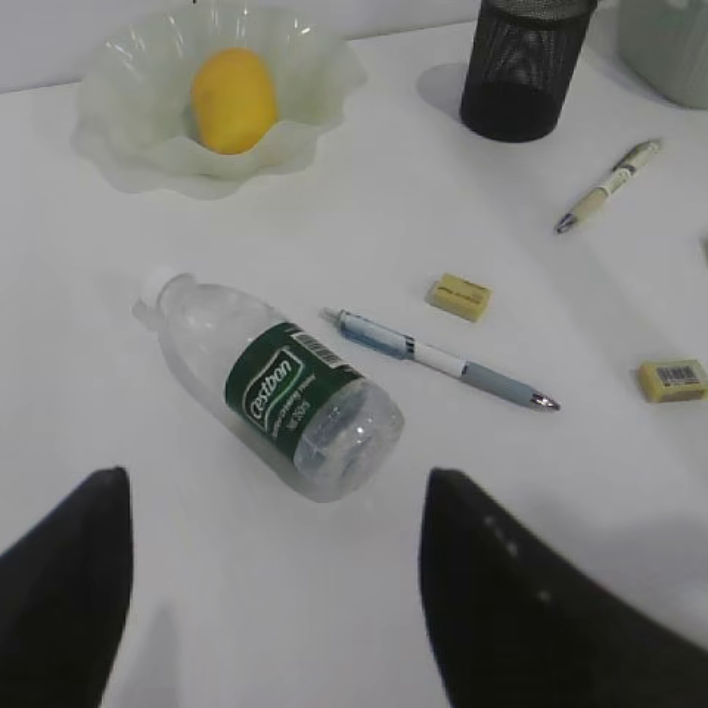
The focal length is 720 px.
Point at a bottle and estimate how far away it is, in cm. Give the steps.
Location: (325, 416)
Edge pixels: (235, 411), (297, 327)
Size in the image = sqrt((297 - 235)^2 + (411 - 327)^2) = 104 px
Real size ≈ 5.6 cm
Distance from the camera = focal length * real size / size in the image = 720 * 5.6 / 104 = 38.8 cm
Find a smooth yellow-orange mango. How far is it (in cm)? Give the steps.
Location: (233, 89)
Edge pixels: (193, 110), (274, 91)
Size in the image = sqrt((274 - 193)^2 + (110 - 91)^2) = 83 px
Real size ≈ 6.3 cm
Distance from the camera = focal length * real size / size in the image = 720 * 6.3 / 83 = 54.7 cm
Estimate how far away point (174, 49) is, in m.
0.606
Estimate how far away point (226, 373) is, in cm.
41.8
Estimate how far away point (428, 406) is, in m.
0.415
